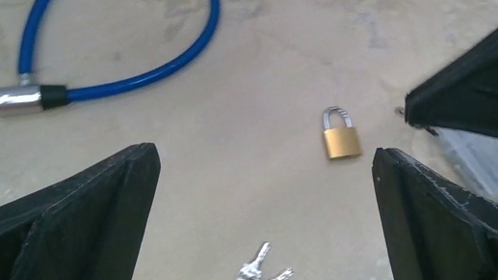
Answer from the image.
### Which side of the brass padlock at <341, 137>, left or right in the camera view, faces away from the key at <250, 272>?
right

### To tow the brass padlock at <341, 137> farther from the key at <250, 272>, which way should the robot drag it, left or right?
right

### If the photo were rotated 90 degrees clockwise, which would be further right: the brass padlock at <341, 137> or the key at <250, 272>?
the brass padlock

